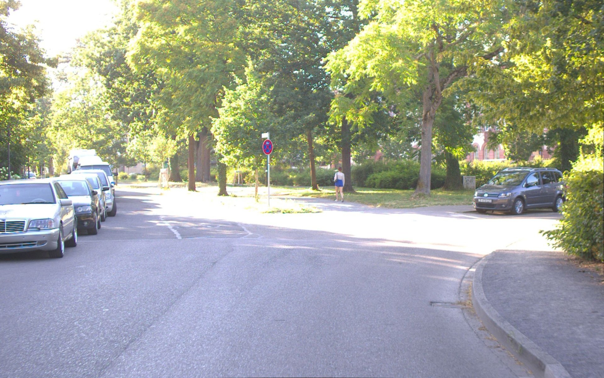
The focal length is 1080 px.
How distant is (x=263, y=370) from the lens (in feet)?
27.4

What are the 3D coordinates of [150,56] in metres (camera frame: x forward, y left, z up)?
(62.33, 8.65, 7.39)

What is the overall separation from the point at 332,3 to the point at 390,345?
159ft

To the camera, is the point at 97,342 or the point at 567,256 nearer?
the point at 97,342

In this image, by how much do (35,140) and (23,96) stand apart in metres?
9.08

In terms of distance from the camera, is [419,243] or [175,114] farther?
[175,114]

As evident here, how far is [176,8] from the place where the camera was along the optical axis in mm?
59100

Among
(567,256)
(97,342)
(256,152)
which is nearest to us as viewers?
(97,342)

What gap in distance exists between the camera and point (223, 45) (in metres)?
59.7

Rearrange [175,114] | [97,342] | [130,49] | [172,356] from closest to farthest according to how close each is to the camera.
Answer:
[172,356]
[97,342]
[175,114]
[130,49]

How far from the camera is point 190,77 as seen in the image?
201 feet

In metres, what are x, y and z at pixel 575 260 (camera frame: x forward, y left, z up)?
(17.47, -4.47, -1.21)

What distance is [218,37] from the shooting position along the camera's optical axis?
221ft

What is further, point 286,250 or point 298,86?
point 298,86

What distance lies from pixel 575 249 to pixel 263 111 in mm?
33016

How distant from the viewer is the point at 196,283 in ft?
47.5

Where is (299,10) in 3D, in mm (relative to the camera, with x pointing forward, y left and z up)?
(59713, 49, 9597)

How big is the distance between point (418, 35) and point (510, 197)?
9.20 m

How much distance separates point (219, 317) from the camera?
11268 mm

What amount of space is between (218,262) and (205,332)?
7.62 meters

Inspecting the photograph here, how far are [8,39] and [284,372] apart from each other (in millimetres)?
34771

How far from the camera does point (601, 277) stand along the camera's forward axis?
48.1 ft

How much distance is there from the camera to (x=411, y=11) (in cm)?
4254
